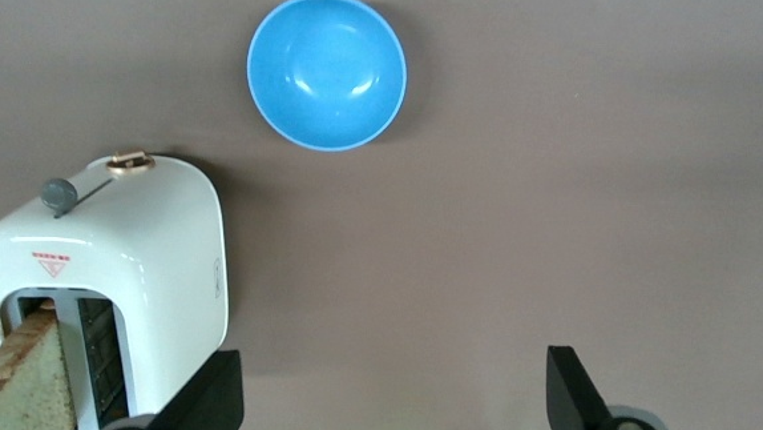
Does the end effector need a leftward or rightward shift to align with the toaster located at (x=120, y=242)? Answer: Left
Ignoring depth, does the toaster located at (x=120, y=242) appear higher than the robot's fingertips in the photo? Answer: Yes
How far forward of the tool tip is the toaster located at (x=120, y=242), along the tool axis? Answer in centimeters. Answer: 20.9 cm
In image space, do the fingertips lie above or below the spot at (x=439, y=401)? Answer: Above
